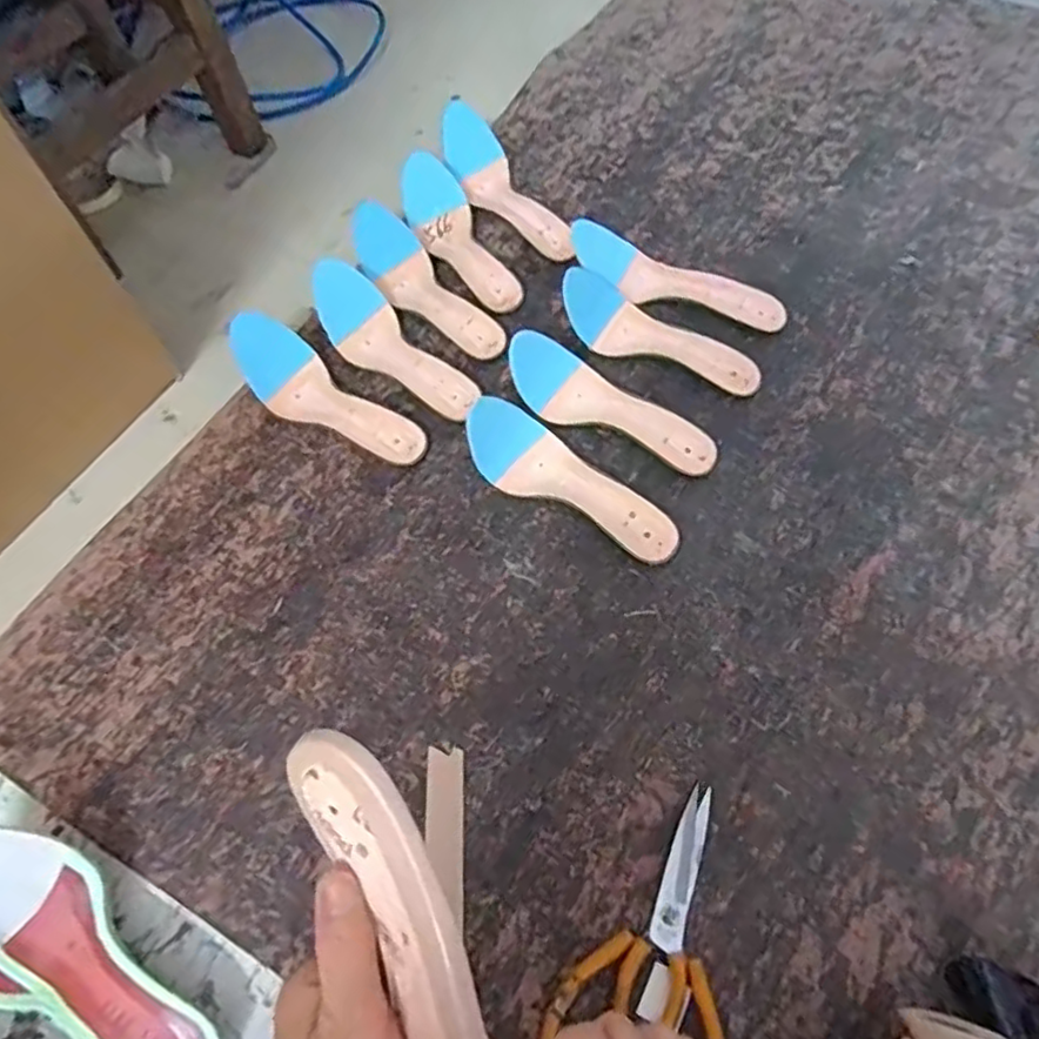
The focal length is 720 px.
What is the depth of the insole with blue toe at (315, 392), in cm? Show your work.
Opposite edges: (229, 325), (413, 464)
Physical size ~ 22.9 cm
Size in pixels = sqrt((413 - 229)**2 + (464 - 325)**2) = 231 px
Distance = focal length * physical size / size in pixels = 720 * 22.9 / 231 = 71.4 cm
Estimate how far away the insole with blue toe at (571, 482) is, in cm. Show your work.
Opposite edges: (466, 417), (666, 562)
Physical size ~ 22.4 cm
Size in pixels = sqrt((666 - 466)**2 + (562 - 417)**2) = 247 px
Distance = focal length * physical size / size in pixels = 720 * 22.4 / 247 = 65.3 cm
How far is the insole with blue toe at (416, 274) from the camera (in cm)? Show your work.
Opposite edges: (353, 210), (492, 358)
Physical size ~ 22.0 cm
Size in pixels = sqrt((492 - 353)**2 + (358 - 210)**2) = 203 px
Distance = focal length * physical size / size in pixels = 720 * 22.0 / 203 = 78.0 cm
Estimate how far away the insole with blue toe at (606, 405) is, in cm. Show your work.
Opposite edges: (508, 348), (710, 471)
Physical size ~ 22.7 cm
Size in pixels = sqrt((710 - 508)**2 + (471 - 348)**2) = 237 px
Distance = focal length * physical size / size in pixels = 720 * 22.7 / 237 = 69.0 cm
